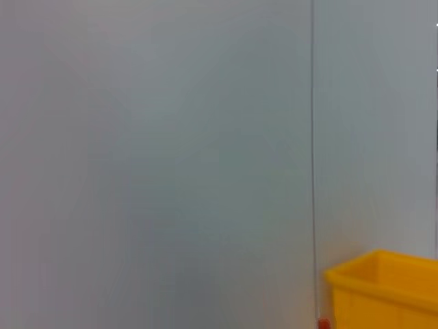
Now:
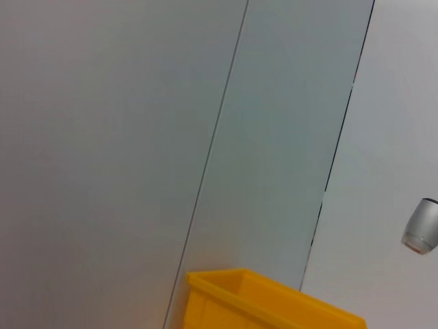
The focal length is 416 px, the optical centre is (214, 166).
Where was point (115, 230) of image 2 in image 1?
[251, 256]
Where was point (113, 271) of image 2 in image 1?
[259, 292]
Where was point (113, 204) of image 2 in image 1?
[243, 233]
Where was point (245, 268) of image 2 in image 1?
[377, 248]
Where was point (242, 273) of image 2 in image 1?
[376, 255]
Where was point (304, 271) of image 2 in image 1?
[437, 230]
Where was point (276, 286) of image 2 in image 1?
[416, 261]
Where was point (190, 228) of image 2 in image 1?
[315, 230]
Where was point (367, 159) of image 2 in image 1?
out of view
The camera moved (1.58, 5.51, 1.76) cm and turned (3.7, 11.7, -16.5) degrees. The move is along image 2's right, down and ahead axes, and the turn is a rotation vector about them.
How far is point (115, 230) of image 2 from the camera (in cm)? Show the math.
In image 1: (251, 256)
Lens distortion: small
With the camera's turn undone = (251, 256) rotated by (-3.7, -11.7, 16.5) degrees = (135, 280)
Parallax in y = 280 - 230 = 50 px
Pixels from centre = 280 - 166 = 114 px
Depth = (focal length * move down - pixels from centre * move ahead) / parallax = (416 * 5.51 - 114 * 1.76) / 50 = (2292.16 - 200.64) / 50 = 2091.52 / 50 = 41.8 cm
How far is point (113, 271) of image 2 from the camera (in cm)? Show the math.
In image 1: (259, 292)
Lens distortion: small
With the camera's turn undone = (259, 292) rotated by (-3.7, -11.7, 16.5) degrees = (132, 318)
Parallax in y = 318 - 271 = 47 px
Pixels from centre = 318 - 166 = 152 px
Depth = (focal length * move down - pixels from centre * move ahead) / parallax = (416 * 5.51 - 152 * 1.76) / 47 = (2292.16 - 267.52) / 47 = 2024.64 / 47 = 43.1 cm
